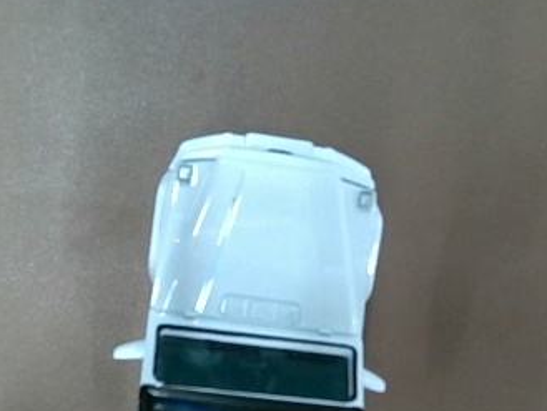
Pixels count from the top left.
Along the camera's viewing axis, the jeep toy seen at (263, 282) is 0.131 metres out.
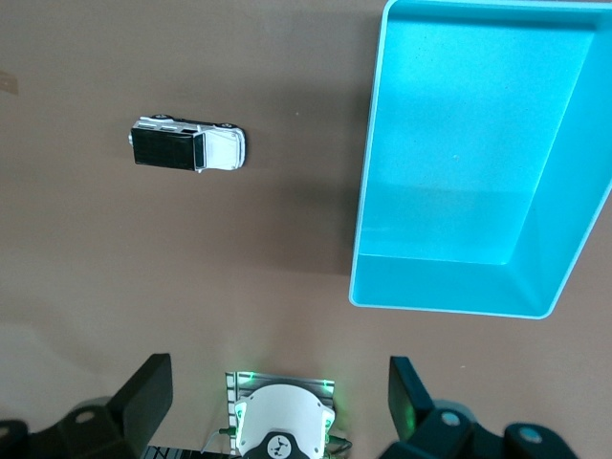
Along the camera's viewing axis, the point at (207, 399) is 0.713 metres out.
